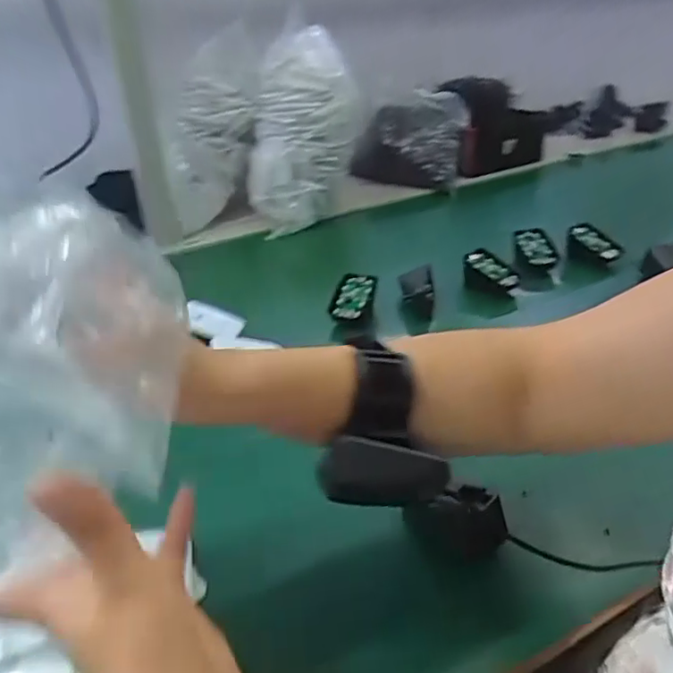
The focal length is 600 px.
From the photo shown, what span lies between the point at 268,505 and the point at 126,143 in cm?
68.4

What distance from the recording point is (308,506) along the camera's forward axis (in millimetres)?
420

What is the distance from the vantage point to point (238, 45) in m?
0.900

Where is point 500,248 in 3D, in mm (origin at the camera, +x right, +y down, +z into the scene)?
(281, -150, 1035)

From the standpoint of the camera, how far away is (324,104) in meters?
0.842

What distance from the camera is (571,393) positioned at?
0.338 metres

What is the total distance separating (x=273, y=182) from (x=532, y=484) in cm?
60.2

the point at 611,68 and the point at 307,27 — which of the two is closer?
the point at 307,27

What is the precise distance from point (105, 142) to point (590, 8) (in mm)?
912

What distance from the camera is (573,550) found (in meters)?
0.424

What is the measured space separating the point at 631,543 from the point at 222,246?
63.8cm

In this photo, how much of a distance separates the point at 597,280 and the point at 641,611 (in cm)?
41.8

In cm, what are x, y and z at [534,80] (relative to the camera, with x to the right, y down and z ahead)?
(38.3, -49.6, 116.9)

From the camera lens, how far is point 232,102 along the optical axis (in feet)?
2.892

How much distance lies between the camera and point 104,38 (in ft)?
2.490

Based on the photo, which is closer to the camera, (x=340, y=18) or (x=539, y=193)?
(x=340, y=18)

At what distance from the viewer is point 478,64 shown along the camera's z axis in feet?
3.519

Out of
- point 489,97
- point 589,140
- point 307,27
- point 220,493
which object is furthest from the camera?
point 589,140

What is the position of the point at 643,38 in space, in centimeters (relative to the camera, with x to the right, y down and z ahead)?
(63.2, -61.3, 124.4)

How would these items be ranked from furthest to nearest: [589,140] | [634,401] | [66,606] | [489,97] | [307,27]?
[589,140] → [489,97] → [307,27] → [634,401] → [66,606]

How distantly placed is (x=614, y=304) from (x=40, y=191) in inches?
38.26

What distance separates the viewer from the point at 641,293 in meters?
0.326

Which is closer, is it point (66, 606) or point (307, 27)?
point (66, 606)
